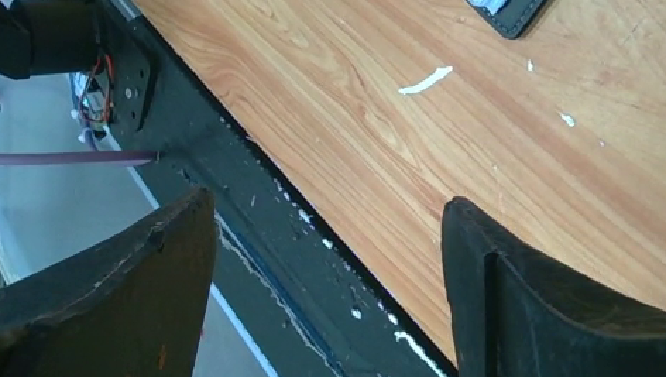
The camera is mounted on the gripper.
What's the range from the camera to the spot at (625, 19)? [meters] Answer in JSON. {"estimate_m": 0.207}
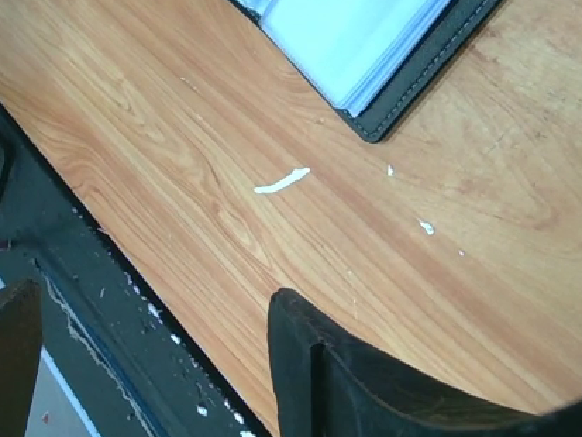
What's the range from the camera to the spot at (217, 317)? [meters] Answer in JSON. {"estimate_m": 0.321}
